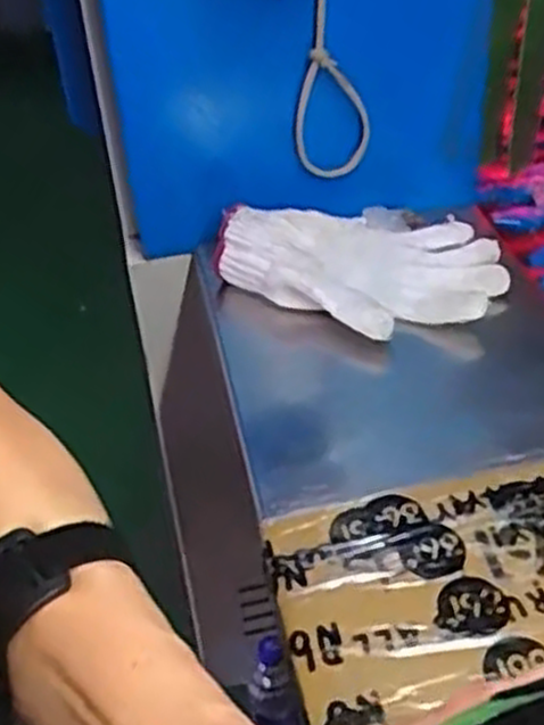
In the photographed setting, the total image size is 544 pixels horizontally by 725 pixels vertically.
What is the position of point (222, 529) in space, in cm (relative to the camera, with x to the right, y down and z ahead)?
(-4.1, 13.9, 76.3)

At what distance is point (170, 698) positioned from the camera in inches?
11.66

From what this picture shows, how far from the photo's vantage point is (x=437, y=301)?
1.976ft

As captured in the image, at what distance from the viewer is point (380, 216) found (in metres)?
0.698

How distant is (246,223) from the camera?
63.5 cm

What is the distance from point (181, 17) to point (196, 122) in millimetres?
90

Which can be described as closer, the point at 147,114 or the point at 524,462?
the point at 524,462

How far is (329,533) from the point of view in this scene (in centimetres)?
46.8

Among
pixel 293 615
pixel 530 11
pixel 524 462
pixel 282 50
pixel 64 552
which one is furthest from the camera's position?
pixel 530 11

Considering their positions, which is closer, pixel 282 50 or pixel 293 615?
pixel 293 615

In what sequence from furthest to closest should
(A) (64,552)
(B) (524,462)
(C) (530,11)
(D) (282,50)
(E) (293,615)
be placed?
(C) (530,11) → (D) (282,50) → (B) (524,462) → (E) (293,615) → (A) (64,552)

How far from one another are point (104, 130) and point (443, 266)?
0.944 ft

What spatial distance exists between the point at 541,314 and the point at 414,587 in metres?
0.260

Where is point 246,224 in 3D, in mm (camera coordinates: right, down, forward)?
(-18, -100, 634)

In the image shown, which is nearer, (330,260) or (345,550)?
(345,550)

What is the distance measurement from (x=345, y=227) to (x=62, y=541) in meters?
0.370

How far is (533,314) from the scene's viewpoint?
621 millimetres

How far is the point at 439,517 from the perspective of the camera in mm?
477

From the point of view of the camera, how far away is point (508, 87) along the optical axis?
78.0 centimetres

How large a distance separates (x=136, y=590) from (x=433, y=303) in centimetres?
33.0

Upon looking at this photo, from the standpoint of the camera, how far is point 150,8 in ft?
2.161

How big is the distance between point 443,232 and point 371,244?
0.186 ft

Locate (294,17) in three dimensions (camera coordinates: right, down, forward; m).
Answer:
(0.015, -0.240, 0.595)
